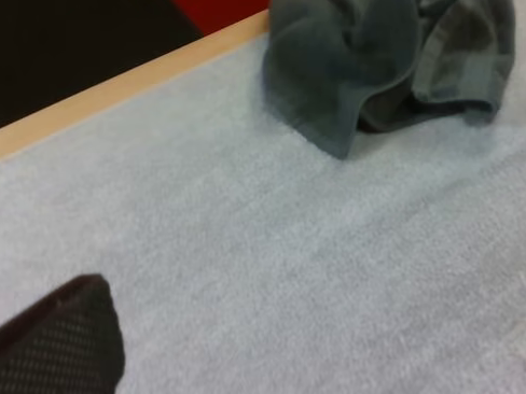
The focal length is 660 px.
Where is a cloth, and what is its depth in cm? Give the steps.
Position in the image: (412, 50)
Edges: (263, 76), (513, 12)
Apparent span = √((513 − 263)² + (76 − 12)²) = 258 px
Physical span ≈ 24.7 cm
Depth = focal length × physical span / apparent span = 660 × 24.7 / 258 = 63.2 cm
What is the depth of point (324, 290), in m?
0.49
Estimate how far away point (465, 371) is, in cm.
44.5
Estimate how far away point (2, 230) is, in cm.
53.1
